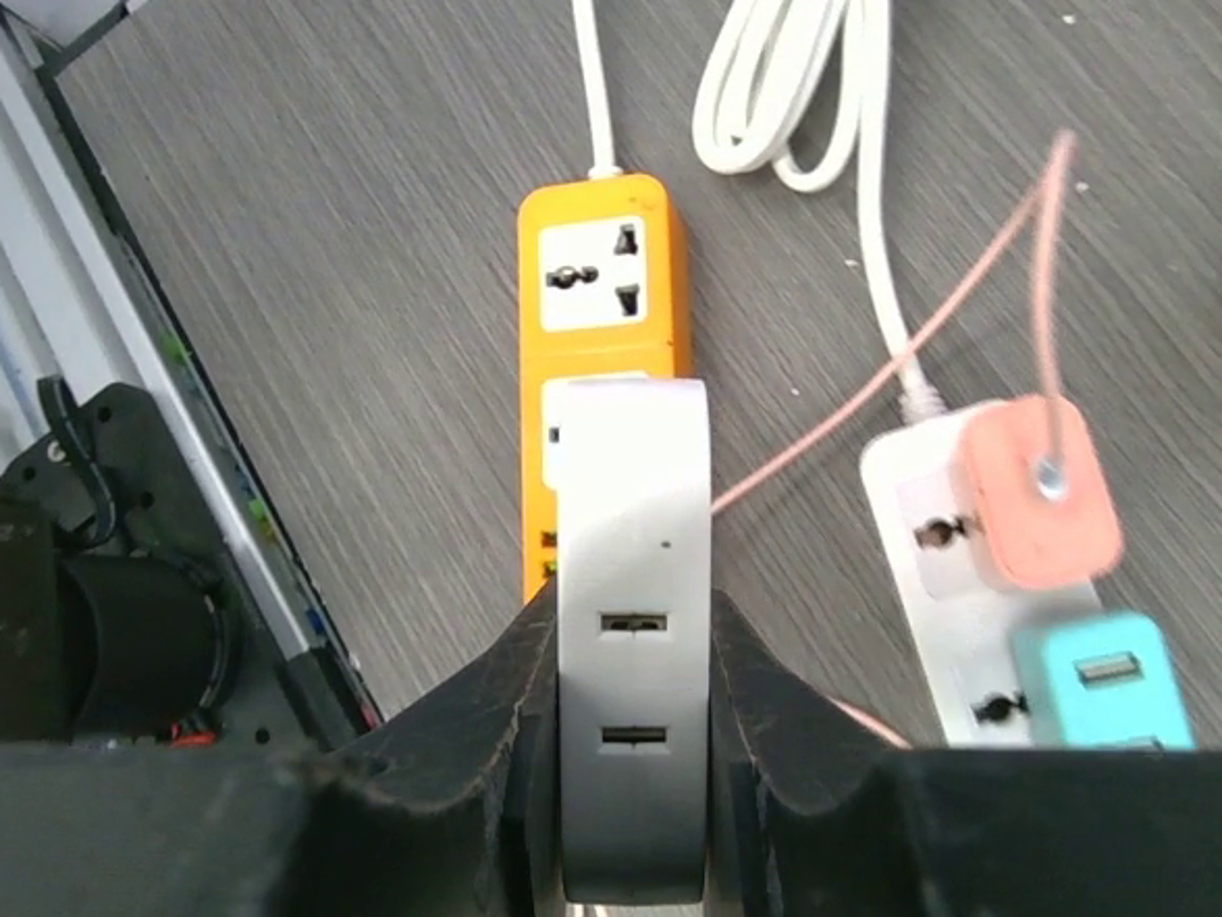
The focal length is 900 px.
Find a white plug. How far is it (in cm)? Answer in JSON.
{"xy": [628, 479], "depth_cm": 10.4}
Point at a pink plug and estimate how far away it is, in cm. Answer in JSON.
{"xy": [1044, 495], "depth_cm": 20.0}
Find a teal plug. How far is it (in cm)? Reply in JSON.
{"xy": [1098, 678], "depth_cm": 19.2}
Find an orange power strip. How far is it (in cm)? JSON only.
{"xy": [607, 273], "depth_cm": 27.8}
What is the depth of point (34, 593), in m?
0.224
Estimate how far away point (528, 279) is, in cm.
28.4
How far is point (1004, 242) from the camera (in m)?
0.279
